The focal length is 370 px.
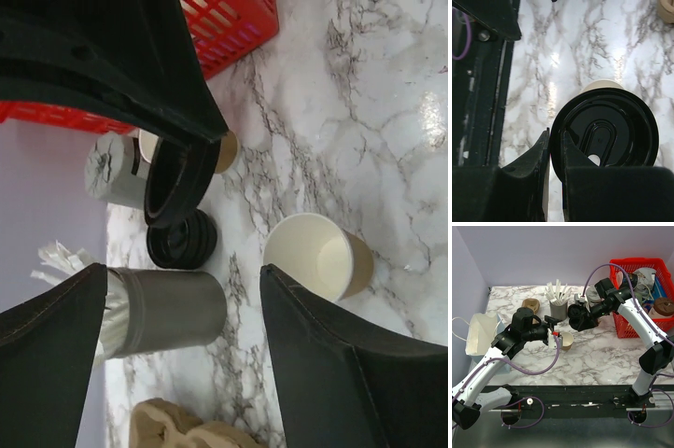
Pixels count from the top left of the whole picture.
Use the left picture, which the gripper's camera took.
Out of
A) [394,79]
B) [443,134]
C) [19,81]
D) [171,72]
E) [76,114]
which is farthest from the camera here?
[76,114]

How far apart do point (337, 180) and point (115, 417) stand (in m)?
0.552

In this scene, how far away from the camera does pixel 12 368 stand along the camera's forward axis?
0.072 metres

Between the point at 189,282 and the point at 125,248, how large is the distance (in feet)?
0.812

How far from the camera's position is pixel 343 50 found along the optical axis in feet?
1.411

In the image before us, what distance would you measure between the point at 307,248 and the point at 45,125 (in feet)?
1.814

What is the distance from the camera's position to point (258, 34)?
0.483 metres

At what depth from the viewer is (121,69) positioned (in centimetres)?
15.9

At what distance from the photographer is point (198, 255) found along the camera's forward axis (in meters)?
0.493

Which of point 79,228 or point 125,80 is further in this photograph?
point 79,228

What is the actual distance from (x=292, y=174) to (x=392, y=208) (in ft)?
0.409

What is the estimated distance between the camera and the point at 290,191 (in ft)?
1.488

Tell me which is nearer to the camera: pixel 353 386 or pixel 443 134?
pixel 353 386

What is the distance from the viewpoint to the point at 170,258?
19.80 inches

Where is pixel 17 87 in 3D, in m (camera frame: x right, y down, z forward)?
(-0.093, -0.062, 0.158)

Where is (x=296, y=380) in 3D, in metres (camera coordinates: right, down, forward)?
(0.020, 0.043, 0.101)

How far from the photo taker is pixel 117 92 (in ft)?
0.581
